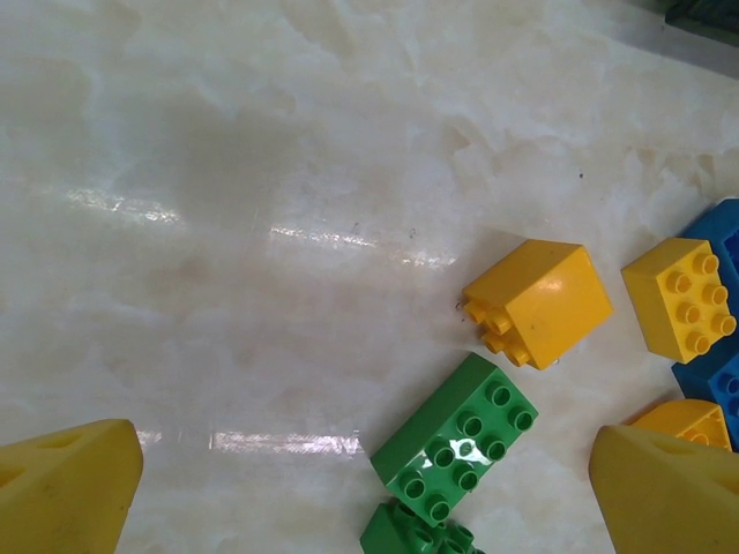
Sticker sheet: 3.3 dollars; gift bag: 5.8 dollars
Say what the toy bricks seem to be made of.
Shiny hard plastic
How far does the camera sit from the yellow lego @ <537, 302>? Answer in a sentence.
The picture puts the yellow lego @ <537, 302> at a depth of 163 mm.
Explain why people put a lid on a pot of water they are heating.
A lid traps heat so the water boils sooner.
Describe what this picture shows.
Yellow, green and blue toy bricks lie on a pale marbled surface, with two yellow gripper fingers at the lower edges.
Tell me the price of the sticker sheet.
3.3 dollars
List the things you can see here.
Toy bricks, gripper fingers, marbled surface, dark object
